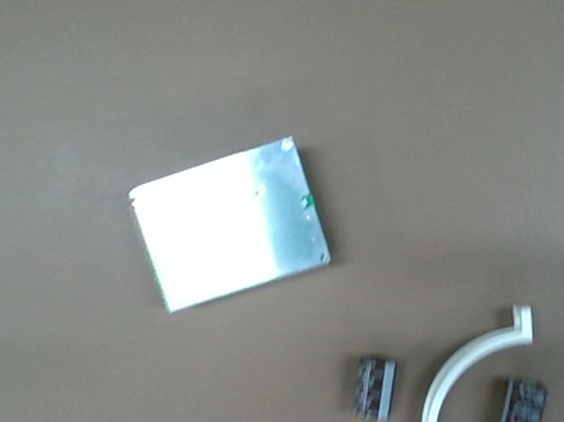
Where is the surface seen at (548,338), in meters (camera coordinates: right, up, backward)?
(0.219, -0.104, -0.466)

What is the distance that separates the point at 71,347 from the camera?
493 mm

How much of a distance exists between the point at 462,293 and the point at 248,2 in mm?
293

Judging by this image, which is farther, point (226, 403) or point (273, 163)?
point (226, 403)

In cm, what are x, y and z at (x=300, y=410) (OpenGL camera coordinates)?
(1.6, -16.8, -47.8)

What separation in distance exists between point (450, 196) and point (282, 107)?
0.154m

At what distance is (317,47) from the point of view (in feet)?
1.594

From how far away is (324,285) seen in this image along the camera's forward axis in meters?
0.480

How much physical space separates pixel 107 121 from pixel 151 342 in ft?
0.616

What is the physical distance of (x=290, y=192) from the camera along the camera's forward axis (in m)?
0.445

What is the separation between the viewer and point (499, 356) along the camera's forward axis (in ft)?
1.535

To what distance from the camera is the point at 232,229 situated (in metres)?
0.447

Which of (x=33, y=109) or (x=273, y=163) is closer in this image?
(x=273, y=163)

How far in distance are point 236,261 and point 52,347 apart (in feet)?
0.610

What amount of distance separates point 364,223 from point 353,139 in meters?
0.069

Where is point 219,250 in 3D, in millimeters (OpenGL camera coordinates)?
(-48, -31, -447)

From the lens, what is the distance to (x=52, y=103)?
1.639ft

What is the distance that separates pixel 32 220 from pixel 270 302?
0.212m

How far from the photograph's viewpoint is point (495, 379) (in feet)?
1.535

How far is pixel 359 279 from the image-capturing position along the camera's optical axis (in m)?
0.478
